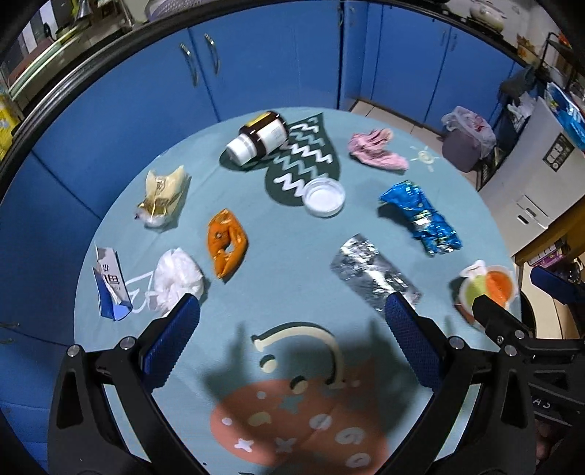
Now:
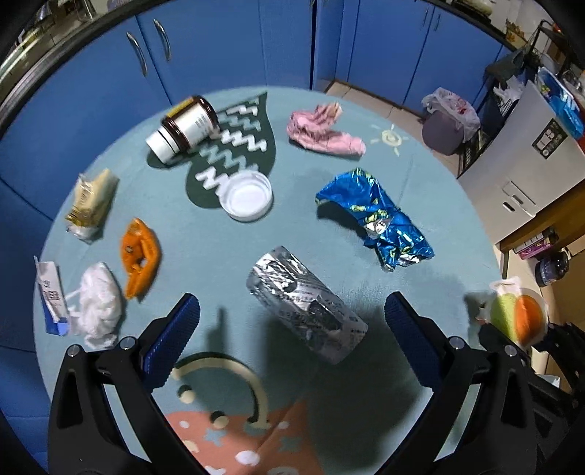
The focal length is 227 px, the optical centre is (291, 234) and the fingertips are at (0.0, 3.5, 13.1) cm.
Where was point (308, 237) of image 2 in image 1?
[372, 230]
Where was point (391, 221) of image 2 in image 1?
[432, 219]
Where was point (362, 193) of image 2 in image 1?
[411, 198]
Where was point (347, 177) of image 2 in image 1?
[400, 186]
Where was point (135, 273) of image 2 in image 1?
[221, 257]
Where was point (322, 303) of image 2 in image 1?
[391, 274]
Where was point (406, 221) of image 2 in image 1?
[442, 220]
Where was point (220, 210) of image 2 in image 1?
[300, 207]
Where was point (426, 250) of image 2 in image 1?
[456, 241]
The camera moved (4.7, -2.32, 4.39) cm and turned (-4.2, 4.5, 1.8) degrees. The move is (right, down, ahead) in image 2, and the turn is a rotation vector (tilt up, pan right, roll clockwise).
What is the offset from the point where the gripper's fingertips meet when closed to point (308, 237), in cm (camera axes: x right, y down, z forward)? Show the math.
Same point in image 1: (372, 230)
Lens distortion: too large to triangulate
Depth by eye ~ 16.3 cm
Right of the camera = (x - centre x) * depth / focal length = (308 - 291) * 16.3 / 227 = 1.2 cm
Down from the camera = (y - centre y) * depth / focal length = (237 - 234) * 16.3 / 227 = 0.2 cm
Offset = (right, down, depth) - fingertips = (1.2, 0.2, 16.3) - (0.0, 3.5, 13.1) = (1.2, -3.3, 3.2) cm
Between the fingers? no
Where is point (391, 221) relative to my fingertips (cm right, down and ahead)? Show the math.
Same point in image 1: (432, 219)
Lens distortion: too large to triangulate
Depth by eye ~ 14.5 cm
Right of the camera ~ 6.9 cm
Down from the camera ~ -0.9 cm
Offset = (right, down, depth) - fingertips = (6.9, -0.9, 14.5) - (0.0, 3.5, 13.1) = (6.9, -4.4, 1.4) cm
Between the fingers? no
